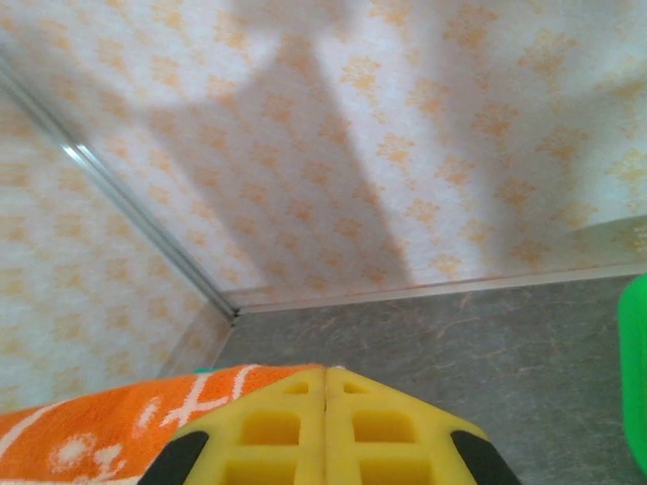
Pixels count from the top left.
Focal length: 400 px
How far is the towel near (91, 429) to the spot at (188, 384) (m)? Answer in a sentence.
The actual distance between the towel near (91, 429) and the spot at (188, 384) is close to 0.04 m.
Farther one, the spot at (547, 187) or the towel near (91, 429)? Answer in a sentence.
Depth comparison of the spot at (547, 187) and the towel near (91, 429): the farther is the spot at (547, 187).
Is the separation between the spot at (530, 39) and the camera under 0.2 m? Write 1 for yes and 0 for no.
0
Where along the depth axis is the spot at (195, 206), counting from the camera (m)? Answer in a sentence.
Looking through the camera, the spot at (195, 206) is about 0.81 m away.
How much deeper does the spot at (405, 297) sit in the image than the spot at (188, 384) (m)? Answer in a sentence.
Depth-wise, the spot at (405, 297) exceeds the spot at (188, 384) by 0.59 m.
